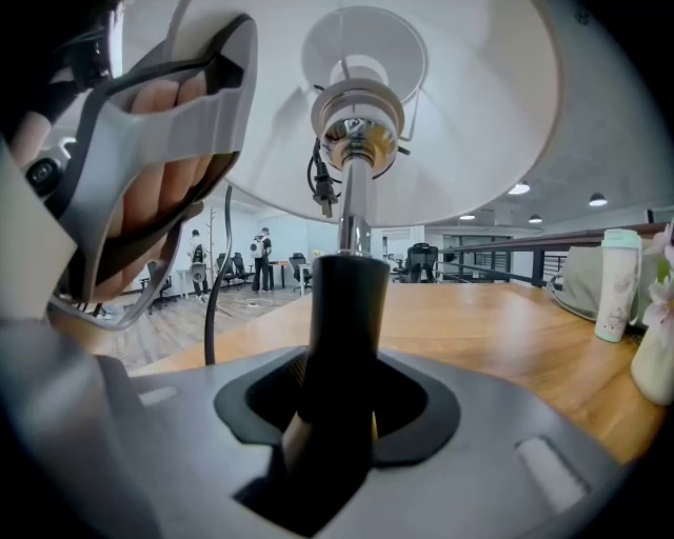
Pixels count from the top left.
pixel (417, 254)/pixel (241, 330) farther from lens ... pixel (417, 254)
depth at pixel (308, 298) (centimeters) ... 52.1
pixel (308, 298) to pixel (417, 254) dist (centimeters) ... 227.0
